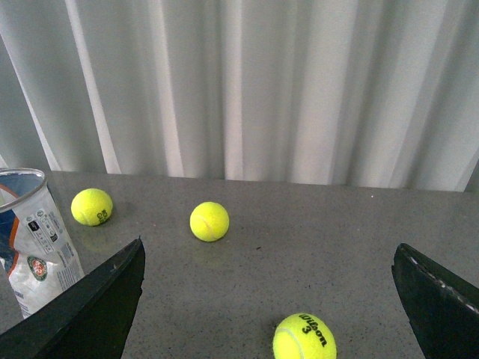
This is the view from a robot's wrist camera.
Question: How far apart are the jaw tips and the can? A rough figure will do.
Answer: 24 centimetres.

